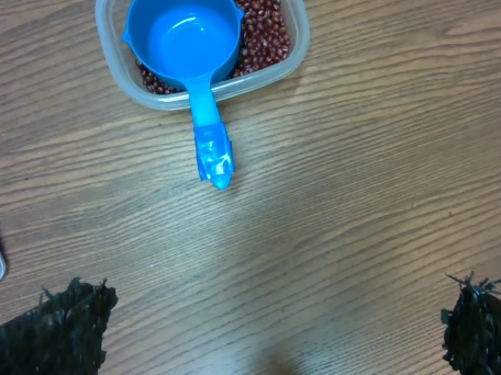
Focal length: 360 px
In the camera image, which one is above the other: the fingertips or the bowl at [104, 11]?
the bowl at [104, 11]
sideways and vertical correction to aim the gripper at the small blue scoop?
9.0 cm left / 7.1 cm up
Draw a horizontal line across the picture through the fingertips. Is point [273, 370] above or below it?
below
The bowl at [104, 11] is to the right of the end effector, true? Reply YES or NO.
NO
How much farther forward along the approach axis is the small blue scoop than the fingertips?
27.7 cm
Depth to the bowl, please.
27.0 cm
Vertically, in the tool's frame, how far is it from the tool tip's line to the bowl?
7.3 cm up
